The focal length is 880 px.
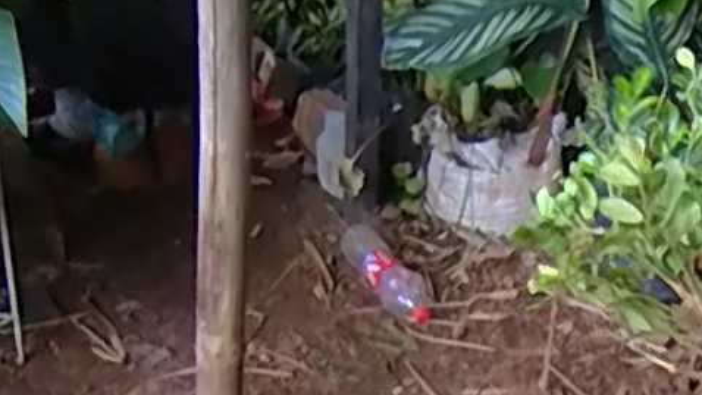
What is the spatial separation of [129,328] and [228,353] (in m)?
0.57

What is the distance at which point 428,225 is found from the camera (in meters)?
2.13

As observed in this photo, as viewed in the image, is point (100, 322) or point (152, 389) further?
point (100, 322)

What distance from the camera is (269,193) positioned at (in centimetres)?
222.6

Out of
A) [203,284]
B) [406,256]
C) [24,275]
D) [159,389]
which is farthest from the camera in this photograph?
[406,256]

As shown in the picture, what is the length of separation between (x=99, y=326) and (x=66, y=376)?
182mm

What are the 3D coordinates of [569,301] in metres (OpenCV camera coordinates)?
(0.439, 0.210, 1.740)

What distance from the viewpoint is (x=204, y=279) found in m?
1.19

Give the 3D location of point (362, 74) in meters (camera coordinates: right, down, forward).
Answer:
(0.025, -0.258, 1.864)

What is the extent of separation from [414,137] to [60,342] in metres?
0.88

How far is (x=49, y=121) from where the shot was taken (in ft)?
7.76

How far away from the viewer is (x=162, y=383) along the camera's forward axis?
61.07 inches

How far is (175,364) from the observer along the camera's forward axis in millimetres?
1594

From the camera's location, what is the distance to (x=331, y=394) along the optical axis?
151.5cm

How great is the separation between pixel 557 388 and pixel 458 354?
20.0 centimetres

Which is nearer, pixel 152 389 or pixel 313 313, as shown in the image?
pixel 152 389

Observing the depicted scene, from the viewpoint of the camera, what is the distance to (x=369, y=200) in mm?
2150

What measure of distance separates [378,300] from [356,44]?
0.55 metres

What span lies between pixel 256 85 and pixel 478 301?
117.9 cm

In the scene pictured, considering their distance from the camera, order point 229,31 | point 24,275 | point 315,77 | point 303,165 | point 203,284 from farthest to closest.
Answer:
point 315,77
point 303,165
point 24,275
point 203,284
point 229,31

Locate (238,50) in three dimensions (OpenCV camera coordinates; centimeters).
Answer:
(-13.2, -17.4, 106.5)

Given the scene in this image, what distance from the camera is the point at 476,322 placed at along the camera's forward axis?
177.1cm
